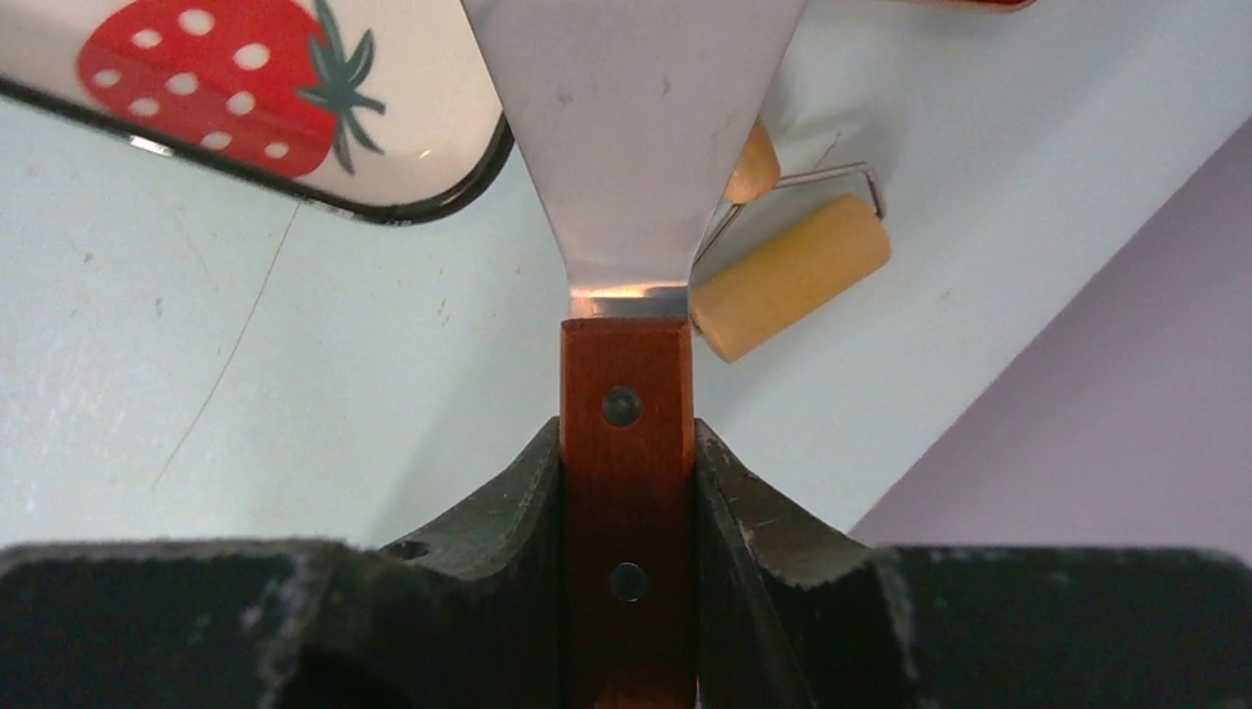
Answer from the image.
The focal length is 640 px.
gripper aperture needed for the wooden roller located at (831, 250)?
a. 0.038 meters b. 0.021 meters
a
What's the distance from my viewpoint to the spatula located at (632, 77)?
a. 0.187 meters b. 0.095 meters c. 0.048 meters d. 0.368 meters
b
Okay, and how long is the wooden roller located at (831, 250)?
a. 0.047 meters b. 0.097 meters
b
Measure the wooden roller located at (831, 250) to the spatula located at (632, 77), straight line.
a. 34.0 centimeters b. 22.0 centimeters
b
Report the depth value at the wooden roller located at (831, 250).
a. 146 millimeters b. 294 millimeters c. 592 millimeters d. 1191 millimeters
b
